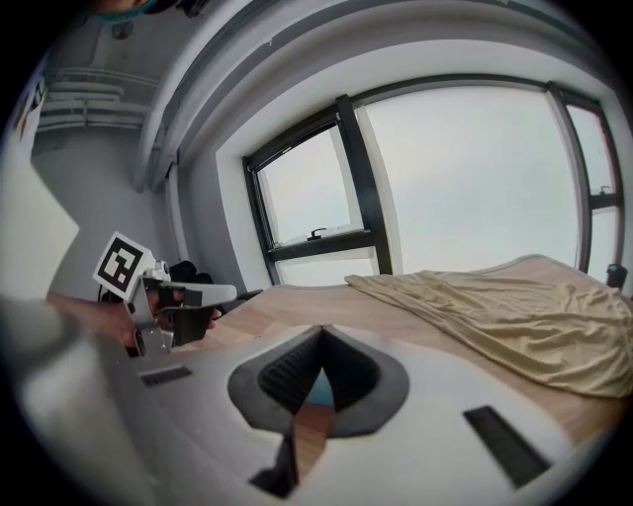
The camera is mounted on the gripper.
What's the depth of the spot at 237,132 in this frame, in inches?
~31.2 in
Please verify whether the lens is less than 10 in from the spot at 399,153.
no
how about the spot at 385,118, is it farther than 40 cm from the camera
yes
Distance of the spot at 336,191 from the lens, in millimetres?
~963 mm
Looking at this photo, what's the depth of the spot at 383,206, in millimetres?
~789 mm
